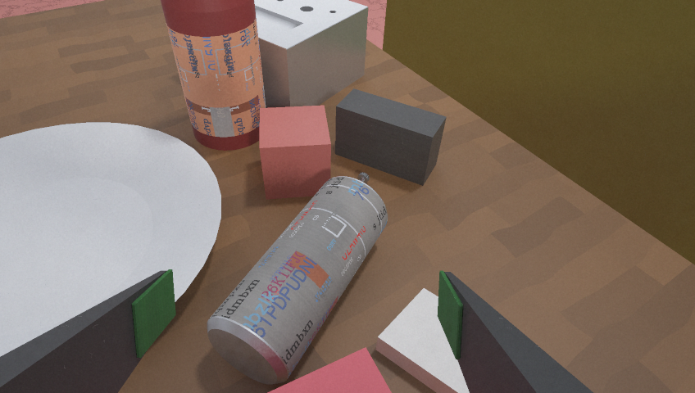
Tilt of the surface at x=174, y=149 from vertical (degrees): 69 degrees
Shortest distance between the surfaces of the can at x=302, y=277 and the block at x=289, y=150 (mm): 24 mm
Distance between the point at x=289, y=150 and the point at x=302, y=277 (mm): 116 mm
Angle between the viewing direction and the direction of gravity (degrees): 46 degrees
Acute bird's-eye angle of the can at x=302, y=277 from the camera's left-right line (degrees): 62 degrees
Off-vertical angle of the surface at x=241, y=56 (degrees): 0 degrees
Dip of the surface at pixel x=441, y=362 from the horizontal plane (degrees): 15 degrees
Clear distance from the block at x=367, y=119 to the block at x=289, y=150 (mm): 10 mm
